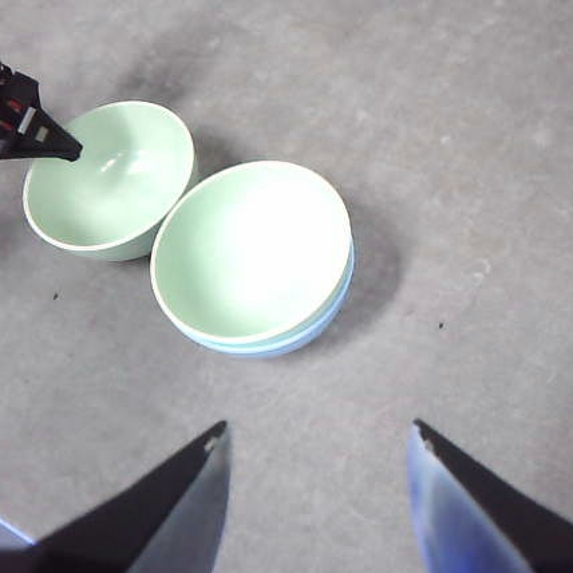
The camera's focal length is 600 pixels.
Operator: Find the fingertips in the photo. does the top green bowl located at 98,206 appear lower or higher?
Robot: higher
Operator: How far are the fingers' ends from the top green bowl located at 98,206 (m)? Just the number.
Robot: 0.425
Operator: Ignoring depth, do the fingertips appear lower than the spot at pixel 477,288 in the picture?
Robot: yes
